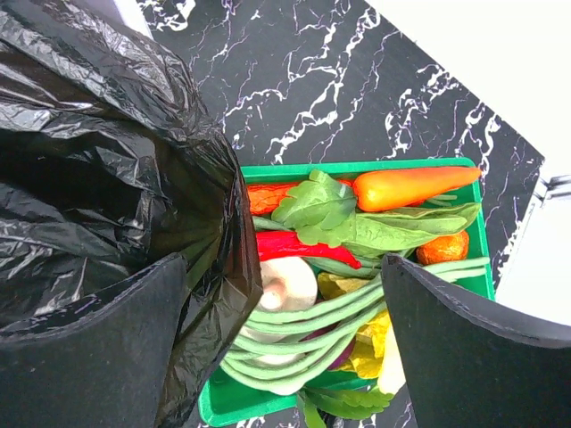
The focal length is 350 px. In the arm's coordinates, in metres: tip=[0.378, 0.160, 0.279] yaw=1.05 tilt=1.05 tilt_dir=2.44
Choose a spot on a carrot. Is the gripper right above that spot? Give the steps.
Carrot: at (387, 189)
Where the gripper would land: (217, 268)
Offset right in the picture ~ 0.173 m
Offset up in the picture ~ 0.085 m
Picture right, in the arm's axes = (cos(yaw), sin(yaw)) = (cos(1.05), sin(1.05)) = (0.498, 0.867)
Picture up, in the arm's axes = (-sin(yaw), cos(yaw)) = (-0.867, 0.498)
Move = offset right * picture right + offset up * picture up = 0.173 * (0.498, 0.867) + 0.085 * (-0.867, 0.498) = (0.012, 0.192) m
Goal = tip + move = (0.378, 0.160) + (0.012, 0.192) = (0.390, 0.352) m
Length of the move = sqrt(0.012**2 + 0.192**2) = 0.192 m
Lined up (within 0.02 m)? 0.192 >= 0.02, so no
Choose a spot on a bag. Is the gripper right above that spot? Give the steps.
Bag: at (121, 178)
Where the gripper would land: (217, 268)
Offset right in the picture ~ -0.064 m
Offset up in the picture ~ 0.030 m
Picture right, in the arm's axes = (cos(yaw), sin(yaw)) = (cos(1.05), sin(1.05)) = (0.498, 0.867)
Picture up, in the arm's axes = (-sin(yaw), cos(yaw)) = (-0.867, 0.498)
Move = offset right * picture right + offset up * picture up = -0.064 * (0.498, 0.867) + 0.030 * (-0.867, 0.498) = (-0.058, -0.041) m
Goal = tip + move = (0.378, 0.160) + (-0.058, -0.041) = (0.320, 0.119) m
Length of the move = sqrt((-0.058)**2 + (-0.041)**2) = 0.071 m
Lined up (within 0.02 m)? 0.071 >= 0.02, so no
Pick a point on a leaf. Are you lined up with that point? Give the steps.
Leaf: at (322, 201)
Where the gripper would land: (217, 268)
Offset right in the picture ~ 0.104 m
Offset up in the picture ~ 0.072 m
Picture right, in the arm's axes = (cos(yaw), sin(yaw)) = (cos(1.05), sin(1.05)) = (0.498, 0.867)
Picture up, in the arm's axes = (-sin(yaw), cos(yaw)) = (-0.867, 0.498)
Move = offset right * picture right + offset up * picture up = 0.104 * (0.498, 0.867) + 0.072 * (-0.867, 0.498) = (-0.011, 0.126) m
Goal = tip + move = (0.378, 0.160) + (-0.011, 0.126) = (0.367, 0.286) m
Length of the move = sqrt((-0.011)**2 + 0.126**2) = 0.126 m
Lined up (within 0.02 m)? 0.126 >= 0.02, so no
